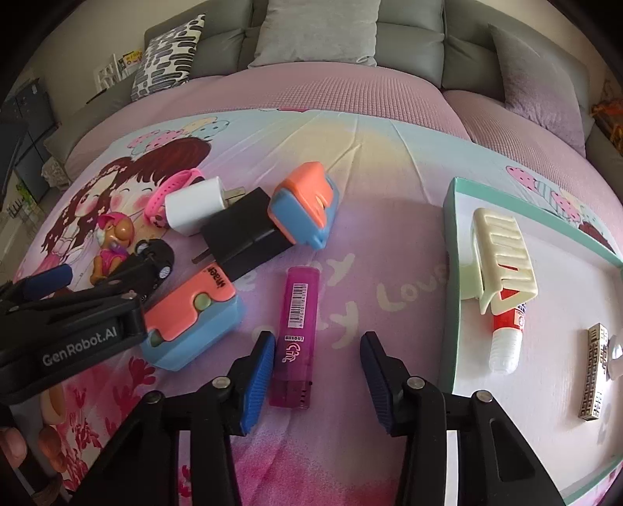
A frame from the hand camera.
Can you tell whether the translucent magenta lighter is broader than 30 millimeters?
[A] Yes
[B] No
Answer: [B]
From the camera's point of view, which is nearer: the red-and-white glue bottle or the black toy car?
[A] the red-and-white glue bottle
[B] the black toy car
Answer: [A]
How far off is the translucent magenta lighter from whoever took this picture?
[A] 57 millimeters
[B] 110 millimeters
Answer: [B]
